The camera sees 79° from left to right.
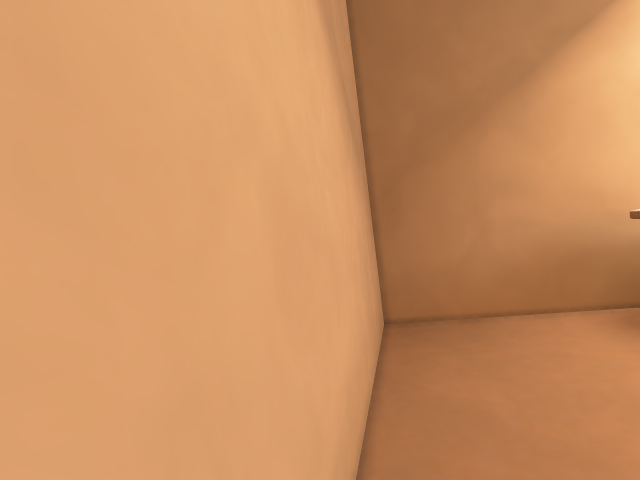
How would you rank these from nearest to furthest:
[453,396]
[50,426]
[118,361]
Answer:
[50,426], [118,361], [453,396]

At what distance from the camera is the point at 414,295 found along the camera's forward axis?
2108mm

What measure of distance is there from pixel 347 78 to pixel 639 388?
1507 millimetres

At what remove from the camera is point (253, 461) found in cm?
38.1

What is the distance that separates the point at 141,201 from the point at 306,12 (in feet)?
2.79

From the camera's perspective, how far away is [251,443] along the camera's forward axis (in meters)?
0.38

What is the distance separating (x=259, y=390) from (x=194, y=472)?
133 millimetres

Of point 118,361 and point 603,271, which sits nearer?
point 118,361

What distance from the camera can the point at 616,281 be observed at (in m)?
1.90

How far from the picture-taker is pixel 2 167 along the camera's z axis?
0.17 metres

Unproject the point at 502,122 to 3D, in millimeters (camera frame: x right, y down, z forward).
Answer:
(923, -594, 1971)

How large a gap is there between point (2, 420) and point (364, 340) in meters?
1.18

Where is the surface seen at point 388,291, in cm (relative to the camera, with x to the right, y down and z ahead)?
(37.5, 28.2, 213.6)

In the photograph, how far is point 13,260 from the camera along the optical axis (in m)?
0.17

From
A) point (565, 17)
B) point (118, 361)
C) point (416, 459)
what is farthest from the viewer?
point (565, 17)

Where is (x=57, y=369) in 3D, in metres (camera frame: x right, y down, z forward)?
(-0.126, 0.062, 0.187)

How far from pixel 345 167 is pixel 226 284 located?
995mm

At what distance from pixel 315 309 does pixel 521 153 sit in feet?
5.66

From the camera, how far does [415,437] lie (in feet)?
3.31

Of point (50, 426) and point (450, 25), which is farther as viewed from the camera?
point (450, 25)

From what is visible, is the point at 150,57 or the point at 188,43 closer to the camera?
the point at 150,57

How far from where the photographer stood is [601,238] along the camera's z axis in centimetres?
190.6

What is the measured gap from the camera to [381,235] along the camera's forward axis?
212.8 centimetres
